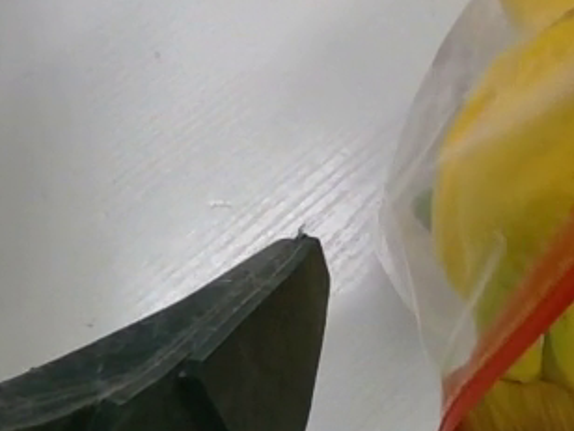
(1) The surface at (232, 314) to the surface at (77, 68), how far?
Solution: 268 mm
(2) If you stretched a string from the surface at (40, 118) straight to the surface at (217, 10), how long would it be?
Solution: 82 mm
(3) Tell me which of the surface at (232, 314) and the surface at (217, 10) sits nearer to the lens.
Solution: the surface at (232, 314)
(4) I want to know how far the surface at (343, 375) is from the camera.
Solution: 337 mm
